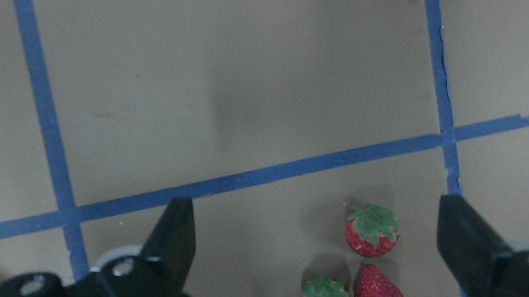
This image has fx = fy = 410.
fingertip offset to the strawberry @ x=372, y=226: right: 4cm, down: 5cm, forward: 7cm
